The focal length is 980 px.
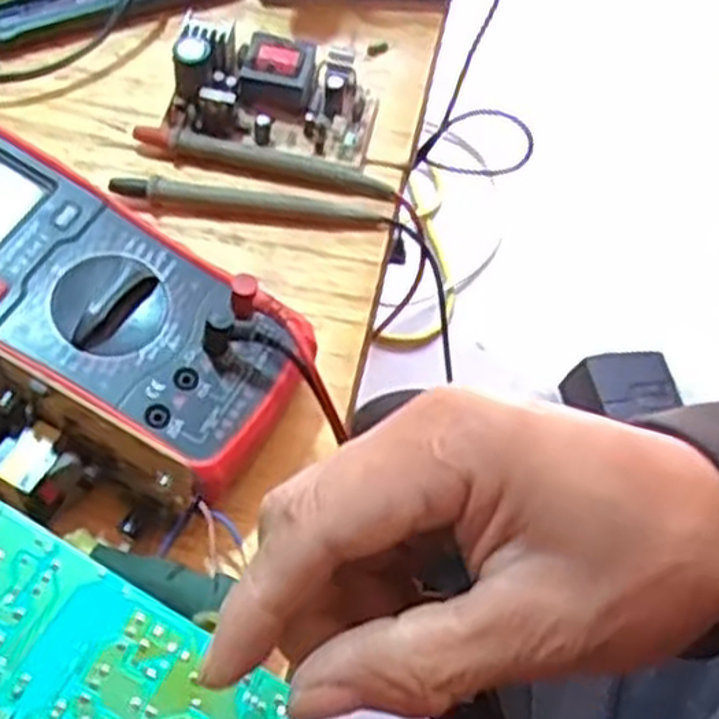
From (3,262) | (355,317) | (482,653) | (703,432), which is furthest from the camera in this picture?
(355,317)

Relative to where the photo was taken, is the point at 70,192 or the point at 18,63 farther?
the point at 18,63

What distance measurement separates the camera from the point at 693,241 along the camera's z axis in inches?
46.55

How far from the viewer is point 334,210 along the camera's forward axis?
462mm

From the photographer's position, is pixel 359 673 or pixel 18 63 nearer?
pixel 359 673

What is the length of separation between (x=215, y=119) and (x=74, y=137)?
0.070 metres

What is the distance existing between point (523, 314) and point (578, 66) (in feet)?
0.959

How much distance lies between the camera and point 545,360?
3.582ft

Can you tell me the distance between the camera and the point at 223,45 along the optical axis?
0.470m

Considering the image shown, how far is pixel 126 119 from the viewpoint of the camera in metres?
0.475

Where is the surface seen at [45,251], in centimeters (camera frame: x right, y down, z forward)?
(-12.4, -4.3, 38.2)

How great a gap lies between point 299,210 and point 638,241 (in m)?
0.807

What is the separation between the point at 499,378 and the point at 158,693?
2.665ft

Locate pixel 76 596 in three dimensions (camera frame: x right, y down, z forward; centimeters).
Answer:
(-9.5, 8.0, 32.2)

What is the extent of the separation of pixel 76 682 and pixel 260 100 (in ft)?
0.941

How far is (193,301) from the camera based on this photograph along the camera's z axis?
0.386 meters

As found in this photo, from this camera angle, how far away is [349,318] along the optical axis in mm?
438

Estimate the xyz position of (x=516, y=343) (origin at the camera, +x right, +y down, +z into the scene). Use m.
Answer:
(0.173, -0.018, 1.093)

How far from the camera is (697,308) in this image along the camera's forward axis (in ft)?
3.740

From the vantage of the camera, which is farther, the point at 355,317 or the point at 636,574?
the point at 355,317

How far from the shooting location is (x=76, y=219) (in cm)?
39.2

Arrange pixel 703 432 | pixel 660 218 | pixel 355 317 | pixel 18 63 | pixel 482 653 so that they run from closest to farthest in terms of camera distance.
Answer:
pixel 482 653, pixel 703 432, pixel 355 317, pixel 18 63, pixel 660 218

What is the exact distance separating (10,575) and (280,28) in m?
0.329
